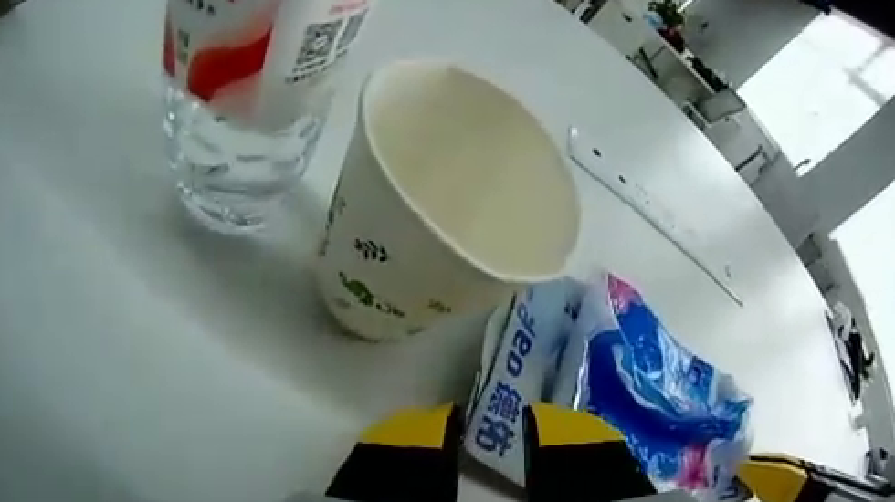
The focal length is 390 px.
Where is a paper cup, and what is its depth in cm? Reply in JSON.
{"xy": [453, 214], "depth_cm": 14.1}
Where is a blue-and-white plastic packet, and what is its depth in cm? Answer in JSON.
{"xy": [682, 413], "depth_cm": 16.1}
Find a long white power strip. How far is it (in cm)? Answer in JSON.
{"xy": [587, 154], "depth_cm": 33.6}
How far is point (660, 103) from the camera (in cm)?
70.3
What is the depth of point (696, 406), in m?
0.169
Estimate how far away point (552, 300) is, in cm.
18.2
